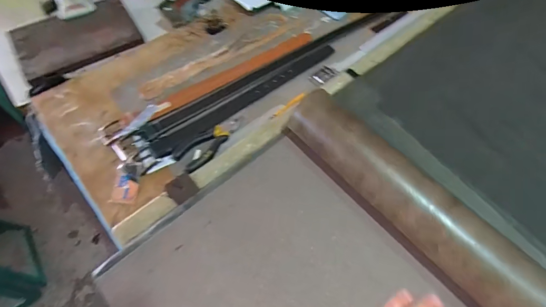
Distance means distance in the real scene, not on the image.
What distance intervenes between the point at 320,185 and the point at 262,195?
105 mm

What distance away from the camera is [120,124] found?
2.000 ft

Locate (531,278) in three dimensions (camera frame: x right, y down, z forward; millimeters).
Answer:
(346, 167, 421)

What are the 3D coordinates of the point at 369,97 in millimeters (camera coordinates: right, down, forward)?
(197, -113, 641)

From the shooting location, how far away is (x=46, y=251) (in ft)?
4.14

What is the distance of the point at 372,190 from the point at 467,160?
0.31 metres

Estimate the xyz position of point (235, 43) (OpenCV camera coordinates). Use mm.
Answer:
(-91, -265, 758)

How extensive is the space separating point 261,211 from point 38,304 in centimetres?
122.8

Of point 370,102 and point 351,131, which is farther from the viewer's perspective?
point 370,102

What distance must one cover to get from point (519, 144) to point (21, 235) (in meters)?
1.67

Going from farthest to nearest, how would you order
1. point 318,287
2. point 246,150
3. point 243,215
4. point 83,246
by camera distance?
1. point 83,246
2. point 246,150
3. point 243,215
4. point 318,287

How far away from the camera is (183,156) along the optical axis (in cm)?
60.8

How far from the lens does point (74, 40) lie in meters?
0.78

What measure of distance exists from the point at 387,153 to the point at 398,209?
0.09 meters

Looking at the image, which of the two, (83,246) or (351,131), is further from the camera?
(83,246)

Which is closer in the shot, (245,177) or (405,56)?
(245,177)

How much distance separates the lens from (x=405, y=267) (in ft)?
1.58

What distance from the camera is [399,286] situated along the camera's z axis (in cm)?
47.3

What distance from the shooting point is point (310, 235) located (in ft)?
1.74

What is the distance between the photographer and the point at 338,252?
511 mm

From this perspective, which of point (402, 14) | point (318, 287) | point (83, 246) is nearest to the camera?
point (318, 287)

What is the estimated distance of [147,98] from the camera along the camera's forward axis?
2.115ft

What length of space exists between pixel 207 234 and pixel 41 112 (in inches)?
17.36
